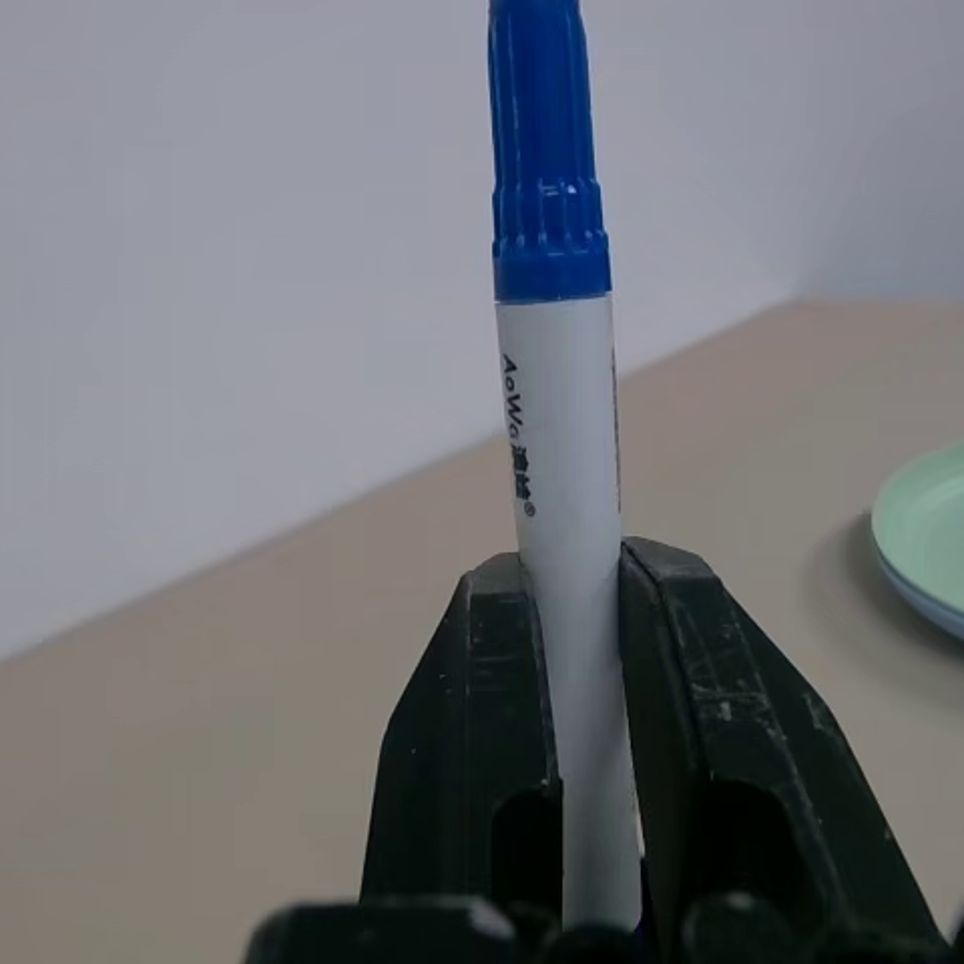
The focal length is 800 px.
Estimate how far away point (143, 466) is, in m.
0.53
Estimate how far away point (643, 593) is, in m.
0.08
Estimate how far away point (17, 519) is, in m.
0.50
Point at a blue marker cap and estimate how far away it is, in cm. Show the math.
Pixel: (547, 209)
Endpoints: (495, 152), (593, 149)
Size in the image = √((593 - 495)² + (152 - 149)²) = 98 px
Actual size ≈ 1.1 cm
Depth = focal length · actual size / size in the image = 800 · 1.1 / 98 = 9.0 cm
